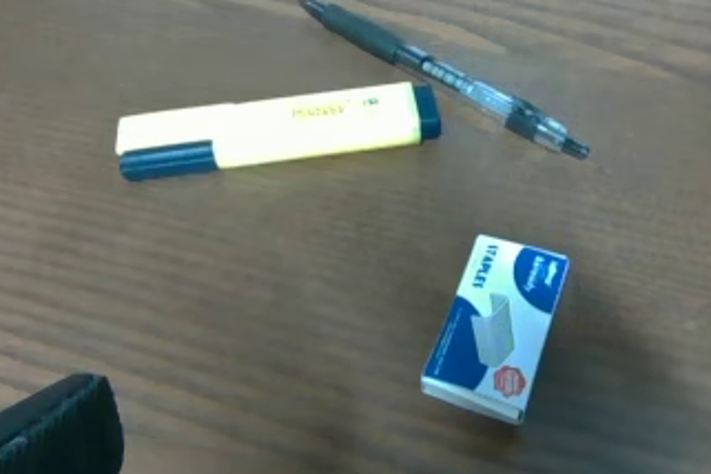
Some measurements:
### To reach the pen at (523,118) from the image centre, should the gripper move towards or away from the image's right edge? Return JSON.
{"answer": "towards"}

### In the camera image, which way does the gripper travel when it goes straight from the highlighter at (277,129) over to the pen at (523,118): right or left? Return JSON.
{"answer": "right"}

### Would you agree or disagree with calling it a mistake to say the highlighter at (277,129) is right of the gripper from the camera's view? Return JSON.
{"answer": "agree"}

